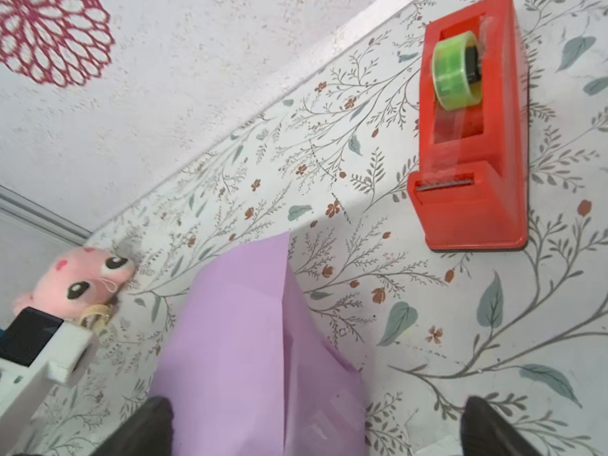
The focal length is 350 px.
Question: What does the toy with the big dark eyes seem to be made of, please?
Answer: Soft plush fabric

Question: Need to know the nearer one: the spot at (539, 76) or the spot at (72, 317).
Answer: The spot at (539, 76)

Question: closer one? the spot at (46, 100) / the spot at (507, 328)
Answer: The spot at (507, 328)

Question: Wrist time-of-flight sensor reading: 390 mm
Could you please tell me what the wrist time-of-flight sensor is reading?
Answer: The wrist time-of-flight sensor is reading 390 mm.

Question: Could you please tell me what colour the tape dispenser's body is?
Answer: Red, slightly orange

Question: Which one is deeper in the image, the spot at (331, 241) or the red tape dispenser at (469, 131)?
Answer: The spot at (331, 241)

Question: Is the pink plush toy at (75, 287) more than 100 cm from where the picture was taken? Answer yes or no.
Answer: No

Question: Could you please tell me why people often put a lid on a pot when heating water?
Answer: A lid keeps the heat and steam in, so the water boils faster.

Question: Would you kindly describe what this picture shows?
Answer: A tape dispenser, a folded purple object and a pink plush toy sit on a surface with a leafy floral pattern, with a pale wall behind them.

